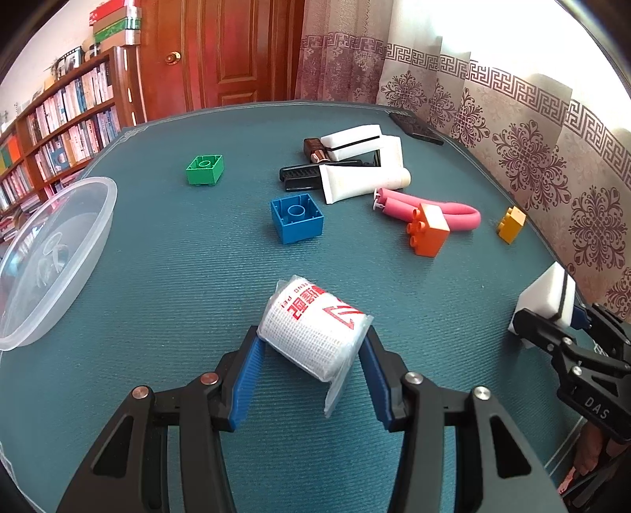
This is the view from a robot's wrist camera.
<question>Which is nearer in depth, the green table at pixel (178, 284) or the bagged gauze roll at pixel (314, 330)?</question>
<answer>The bagged gauze roll.</answer>
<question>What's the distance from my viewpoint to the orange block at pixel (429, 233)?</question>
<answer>The camera is 167 mm from the orange block at pixel (429, 233).</answer>
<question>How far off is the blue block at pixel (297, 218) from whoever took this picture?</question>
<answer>It's roughly 175 mm from the lens.</answer>
